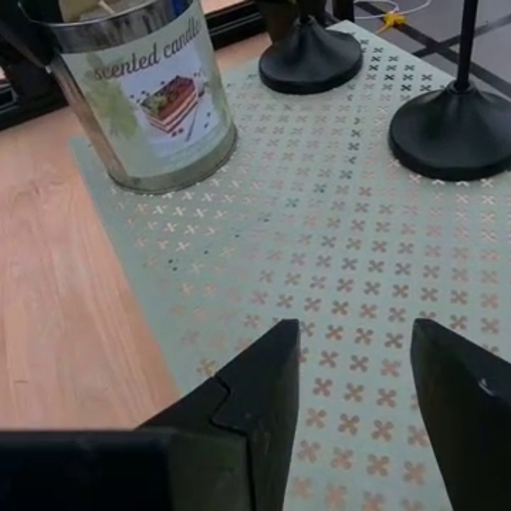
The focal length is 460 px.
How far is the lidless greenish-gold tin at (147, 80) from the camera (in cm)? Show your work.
Real size ≈ 7.0 cm
Edge pixels: (69, 103), (214, 62)
Size in pixels = √((214 − 69)² + (103 − 62)²) = 151 px
Depth = focal length × real size / size in pixels = 460 × 7.0 / 151 = 21.3 cm
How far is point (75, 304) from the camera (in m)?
0.391
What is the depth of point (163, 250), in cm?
22.3
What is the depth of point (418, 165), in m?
0.229
